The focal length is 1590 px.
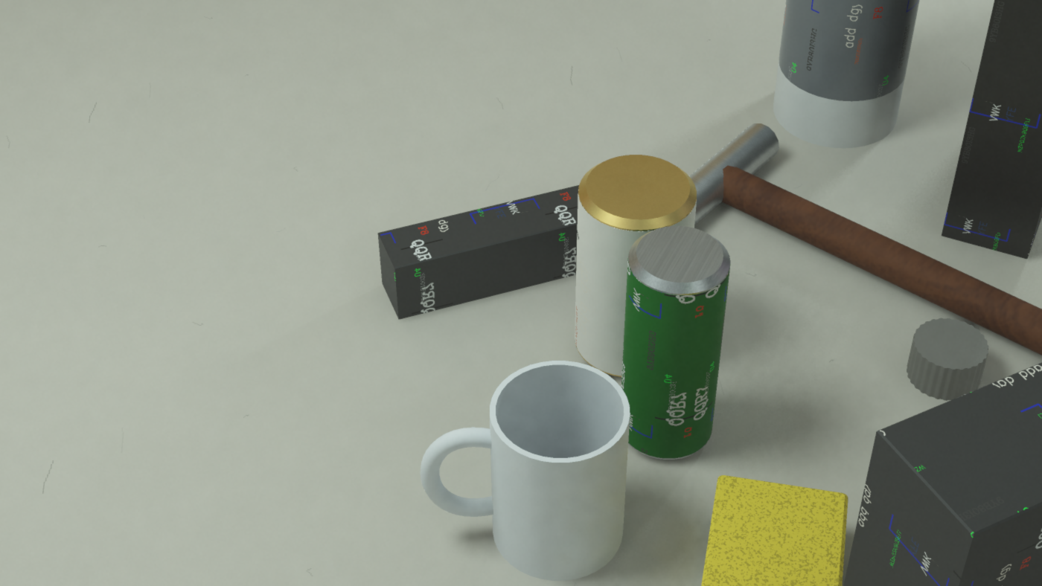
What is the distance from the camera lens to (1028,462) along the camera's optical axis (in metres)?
0.619

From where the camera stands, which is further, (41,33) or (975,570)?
(41,33)

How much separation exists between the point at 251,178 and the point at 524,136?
192mm

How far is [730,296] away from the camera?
0.999m

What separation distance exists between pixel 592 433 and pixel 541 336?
0.135m

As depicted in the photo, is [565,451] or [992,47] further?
[992,47]

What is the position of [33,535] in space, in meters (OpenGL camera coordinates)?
(-0.264, -0.131, -0.862)

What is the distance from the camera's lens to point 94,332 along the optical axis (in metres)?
0.979

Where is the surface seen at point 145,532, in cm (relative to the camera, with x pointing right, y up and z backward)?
(-20.3, -12.9, -86.3)

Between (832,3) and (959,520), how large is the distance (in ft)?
1.708

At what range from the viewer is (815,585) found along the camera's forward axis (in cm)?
79.3

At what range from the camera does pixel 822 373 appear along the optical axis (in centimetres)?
94.9

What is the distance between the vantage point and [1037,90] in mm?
944

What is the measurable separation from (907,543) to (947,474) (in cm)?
4.0

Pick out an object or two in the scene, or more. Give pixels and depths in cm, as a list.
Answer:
- hammer (855, 239): 100.3 cm
- cap (947, 358): 92.1 cm

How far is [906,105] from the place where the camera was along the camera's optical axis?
1.148 metres

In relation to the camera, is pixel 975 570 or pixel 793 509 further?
pixel 793 509

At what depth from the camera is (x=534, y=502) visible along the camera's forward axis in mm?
798
